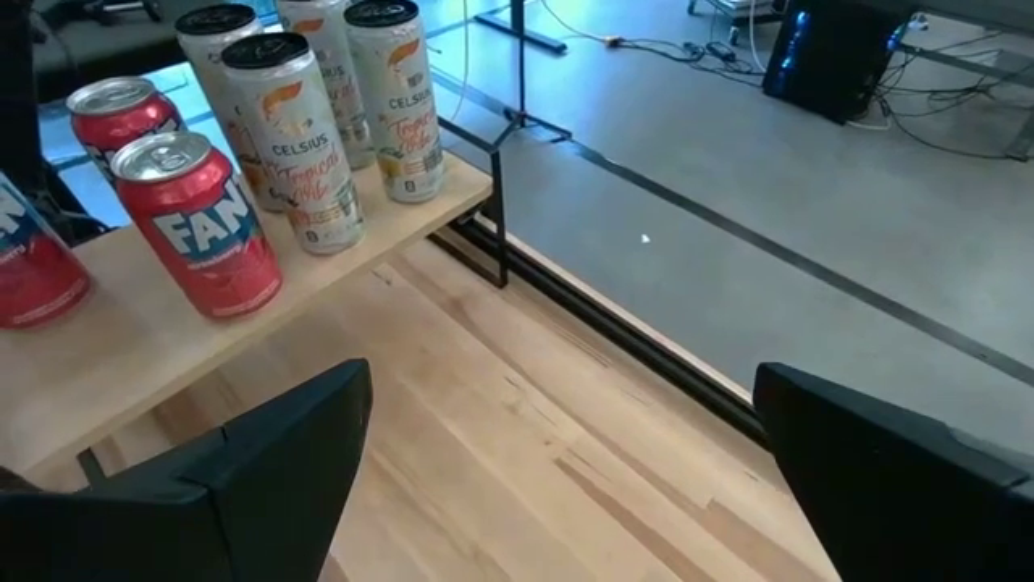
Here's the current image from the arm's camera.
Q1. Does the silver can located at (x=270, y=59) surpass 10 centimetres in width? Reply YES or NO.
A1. NO

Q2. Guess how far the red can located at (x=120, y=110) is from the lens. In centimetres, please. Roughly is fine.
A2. approx. 35 centimetres

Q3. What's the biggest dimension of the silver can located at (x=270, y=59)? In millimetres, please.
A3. approx. 159 millimetres

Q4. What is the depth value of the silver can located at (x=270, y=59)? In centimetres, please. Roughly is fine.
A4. approx. 32 centimetres

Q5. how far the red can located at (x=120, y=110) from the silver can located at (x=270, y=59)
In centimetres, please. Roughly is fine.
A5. approx. 12 centimetres

